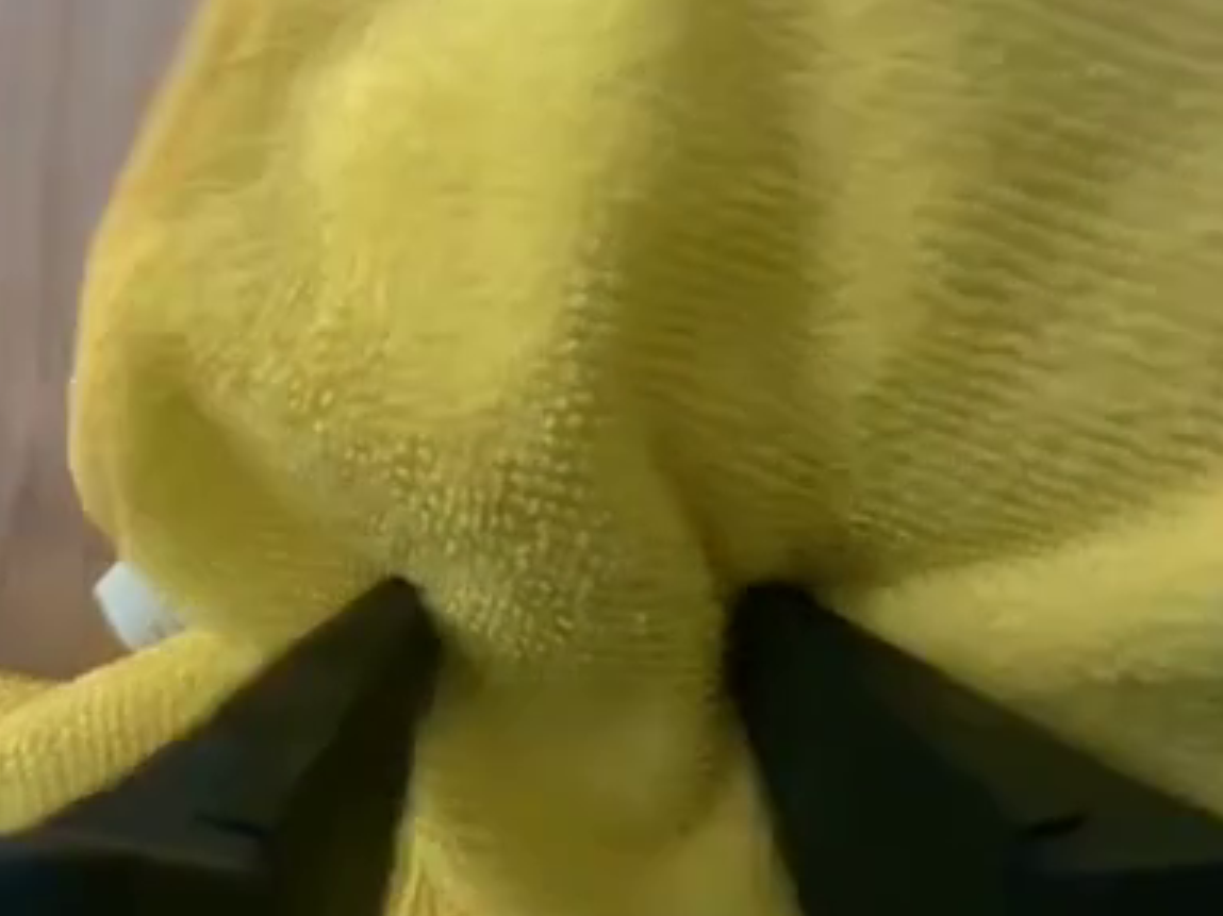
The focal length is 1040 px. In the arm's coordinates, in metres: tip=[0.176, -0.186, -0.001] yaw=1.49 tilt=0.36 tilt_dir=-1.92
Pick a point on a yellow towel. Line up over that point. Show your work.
Yellow towel: at (573, 623)
Spot straight below the gripper: (594, 636)
Offset right in the image ≈ 0.000 m
Offset up in the image ≈ 0.007 m
Image right, in the arm's axes = (cos(yaw), sin(yaw)) = (cos(1.49), sin(1.49)) = (0.081, 0.997)
Image up, in the arm's axes = (-sin(yaw), cos(yaw)) = (-0.997, 0.081)
Move = offset right * image right + offset up * image up = 0.000 * (0.081, 0.997) + 0.007 * (-0.997, 0.081) = (-0.007, 0.001) m
Goal = tip + move = (0.176, -0.186) + (-0.007, 0.001) = (0.169, -0.185) m
Length of the move = sqrt((-0.007)^2 + 0.001^2) = 0.007 m
Lined up already (within 0.02 m)? 0.007 < 0.02, so yes
